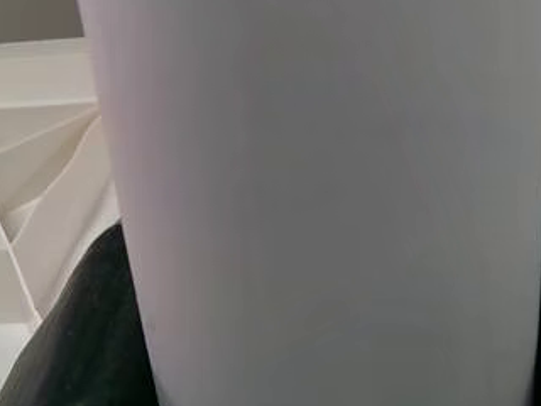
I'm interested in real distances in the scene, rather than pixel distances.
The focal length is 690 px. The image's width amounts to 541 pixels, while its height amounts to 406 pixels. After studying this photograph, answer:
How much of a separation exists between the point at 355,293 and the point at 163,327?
1.7 cm

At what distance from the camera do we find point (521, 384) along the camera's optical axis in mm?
61

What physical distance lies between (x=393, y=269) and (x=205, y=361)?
0.017 meters

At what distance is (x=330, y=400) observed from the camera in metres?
0.056

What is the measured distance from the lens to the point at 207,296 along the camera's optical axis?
5.5 cm

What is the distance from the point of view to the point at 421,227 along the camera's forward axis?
53mm

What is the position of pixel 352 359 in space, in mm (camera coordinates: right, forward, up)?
(6, 55, -12)

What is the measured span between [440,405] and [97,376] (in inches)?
1.11

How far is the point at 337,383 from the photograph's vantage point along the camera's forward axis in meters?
0.055

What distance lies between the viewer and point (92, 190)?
30.6cm

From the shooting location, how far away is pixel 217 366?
57mm

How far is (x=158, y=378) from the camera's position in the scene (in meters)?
0.062

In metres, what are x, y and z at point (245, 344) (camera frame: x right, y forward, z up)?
(-0.002, 0.055, -0.011)

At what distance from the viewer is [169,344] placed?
5.9cm

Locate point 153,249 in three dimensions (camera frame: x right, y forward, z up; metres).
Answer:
(-0.010, 0.057, -0.004)

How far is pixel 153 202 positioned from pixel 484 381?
0.031 metres
